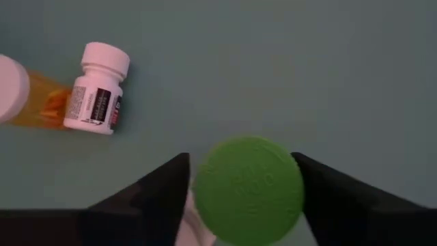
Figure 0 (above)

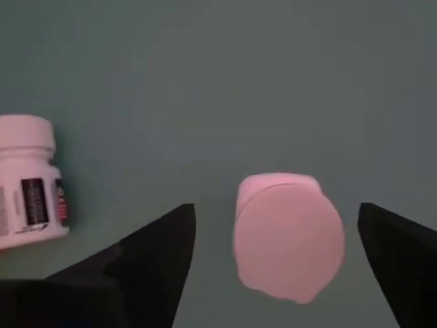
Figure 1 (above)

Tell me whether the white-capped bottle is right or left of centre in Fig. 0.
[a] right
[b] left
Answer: [b]
